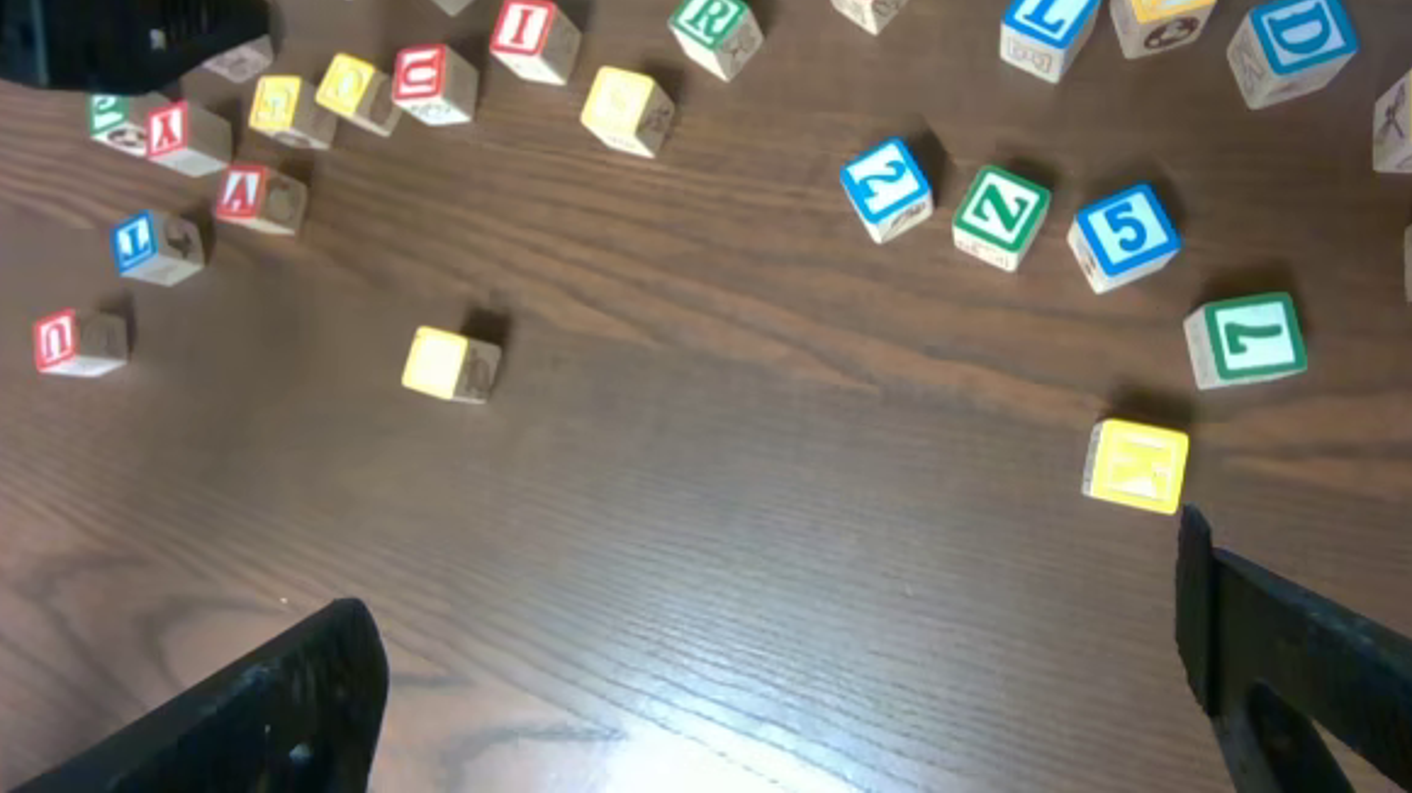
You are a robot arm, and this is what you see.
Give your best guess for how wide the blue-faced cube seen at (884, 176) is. 0.032 m
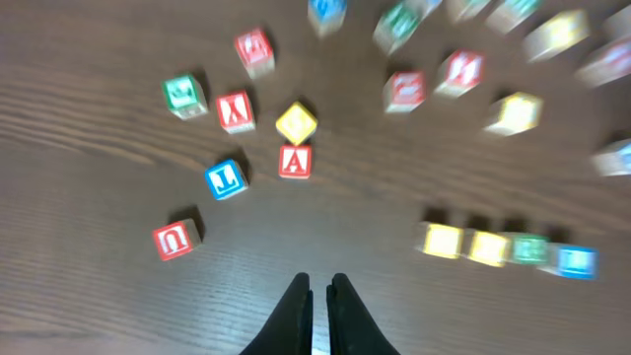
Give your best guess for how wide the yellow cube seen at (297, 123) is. 0.032 m
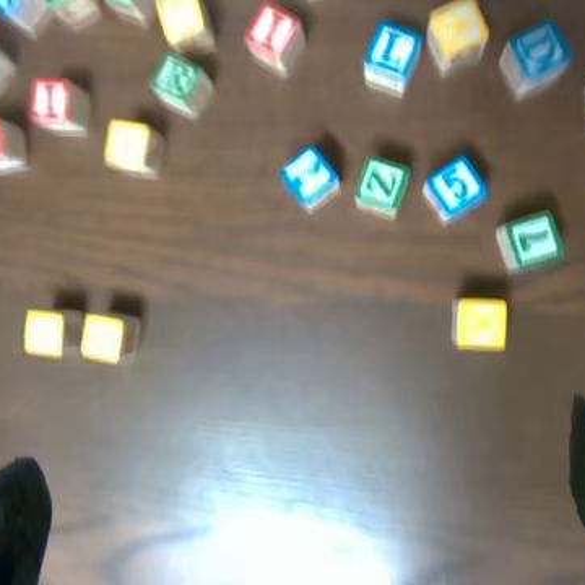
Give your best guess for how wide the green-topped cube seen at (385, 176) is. 0.031 m
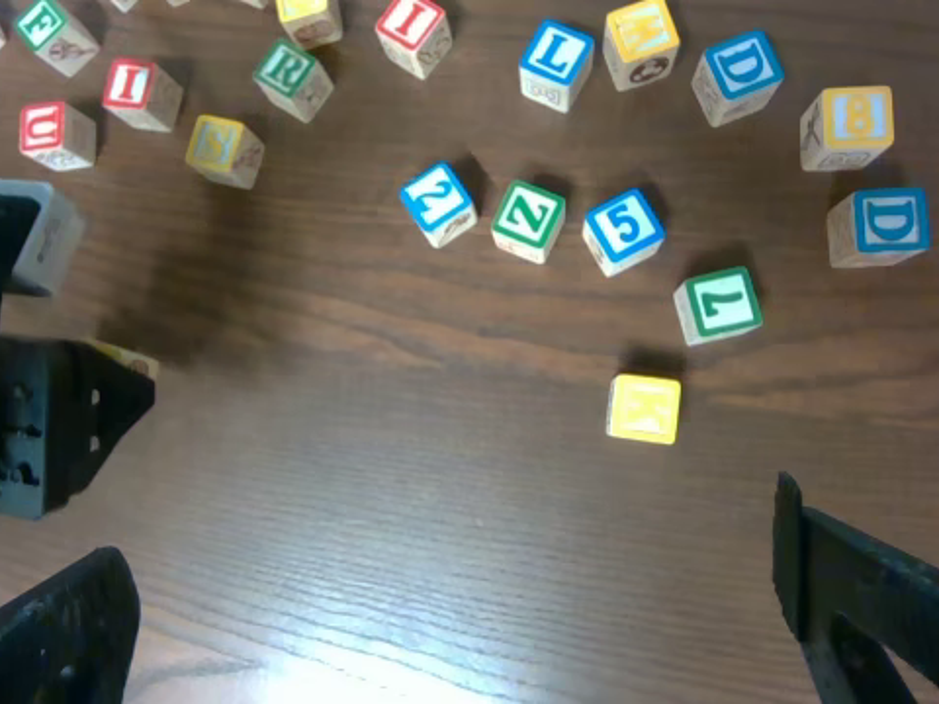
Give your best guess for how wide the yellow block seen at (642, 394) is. 0.031 m
